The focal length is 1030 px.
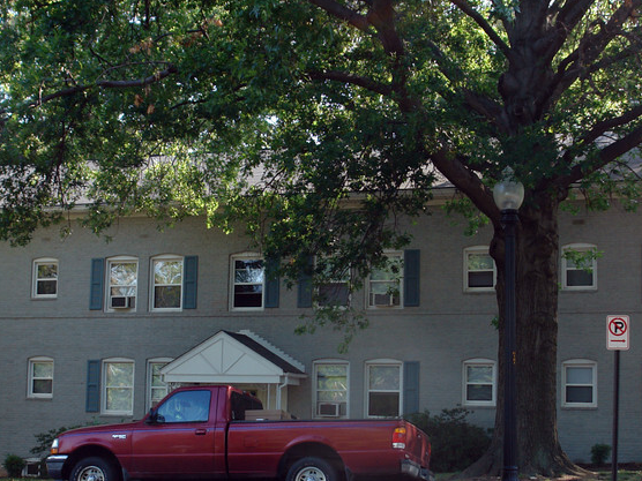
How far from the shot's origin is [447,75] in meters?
17.0

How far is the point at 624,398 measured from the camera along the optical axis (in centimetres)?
2445

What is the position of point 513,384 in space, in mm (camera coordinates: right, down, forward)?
(2666, 2005, 14377)

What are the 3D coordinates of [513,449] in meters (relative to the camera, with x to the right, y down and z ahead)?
(2.65, 2.89, 14.30)

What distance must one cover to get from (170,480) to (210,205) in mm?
9607

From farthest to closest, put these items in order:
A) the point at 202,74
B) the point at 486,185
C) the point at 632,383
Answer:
the point at 632,383, the point at 486,185, the point at 202,74

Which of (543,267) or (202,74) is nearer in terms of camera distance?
(202,74)

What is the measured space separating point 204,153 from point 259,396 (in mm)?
7664

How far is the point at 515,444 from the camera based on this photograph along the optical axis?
47.0 feet

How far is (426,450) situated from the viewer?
1431 cm

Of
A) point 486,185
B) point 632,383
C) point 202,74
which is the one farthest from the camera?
point 632,383

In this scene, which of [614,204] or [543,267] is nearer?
[543,267]

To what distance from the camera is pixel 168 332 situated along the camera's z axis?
27840mm

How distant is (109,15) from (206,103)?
72.1 inches

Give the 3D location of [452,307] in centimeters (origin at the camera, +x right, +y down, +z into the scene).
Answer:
(326, 167, 2577)

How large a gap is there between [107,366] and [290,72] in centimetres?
1661

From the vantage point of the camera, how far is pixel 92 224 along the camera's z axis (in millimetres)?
21068

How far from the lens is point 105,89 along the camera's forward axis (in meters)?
15.5

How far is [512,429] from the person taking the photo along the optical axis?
14.1 m

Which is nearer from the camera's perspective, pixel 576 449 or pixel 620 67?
pixel 620 67

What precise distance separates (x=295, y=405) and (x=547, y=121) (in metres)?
12.7

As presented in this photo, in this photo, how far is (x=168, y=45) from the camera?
15123mm

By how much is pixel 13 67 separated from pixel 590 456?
16.1m
